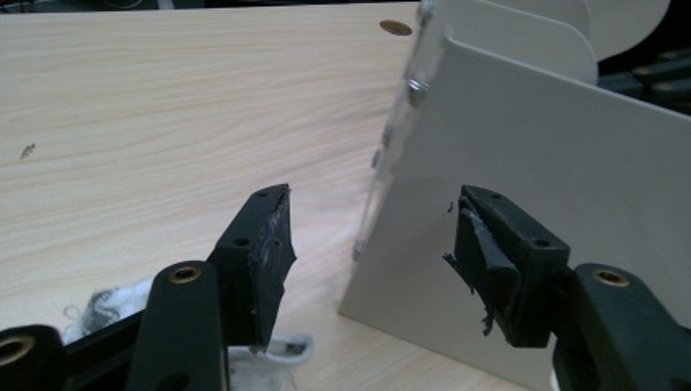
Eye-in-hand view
I want to know how far the end plate near x=523, y=163 is from the camera.
(A) 0.128 m
(B) 0.073 m
(C) 0.222 m
(D) 0.042 m
Answer:
A
Which one's further back, pixel x=476, y=351 or pixel x=150, y=44?
(A) pixel x=150, y=44
(B) pixel x=476, y=351
Answer:
A
Depth to pixel x=484, y=339, please.
(A) 0.110 m
(B) 0.199 m
(C) 0.358 m
Answer:
B
Quick one: depth of pixel x=481, y=153?
(A) 0.132 m
(B) 0.316 m
(C) 0.204 m
Answer:
A
Are the camera and pixel x=380, y=228 separated by more than 0.3 m?
(A) Yes
(B) No
Answer:
B
Is it the case that pixel x=597, y=212 lies farther from the camera than pixel x=87, y=269?
(A) No
(B) Yes
Answer:
A
